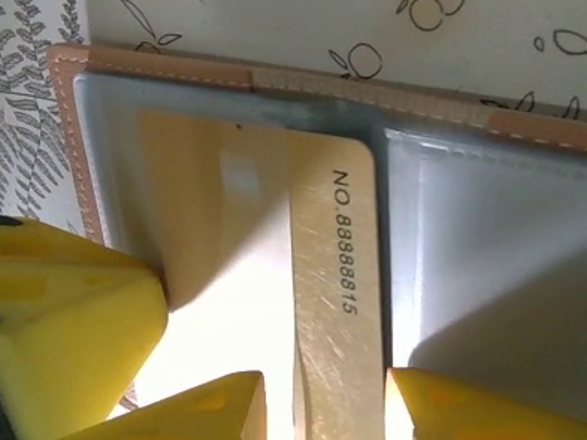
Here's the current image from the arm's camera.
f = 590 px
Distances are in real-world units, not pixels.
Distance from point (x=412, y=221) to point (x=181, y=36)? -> about 2.3 inches
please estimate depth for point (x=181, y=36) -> about 4.4 inches
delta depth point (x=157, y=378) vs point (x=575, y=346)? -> about 3.0 inches
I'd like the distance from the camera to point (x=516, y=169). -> about 3.0 inches
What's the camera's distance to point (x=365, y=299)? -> about 3.9 inches
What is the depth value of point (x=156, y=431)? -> about 2.9 inches
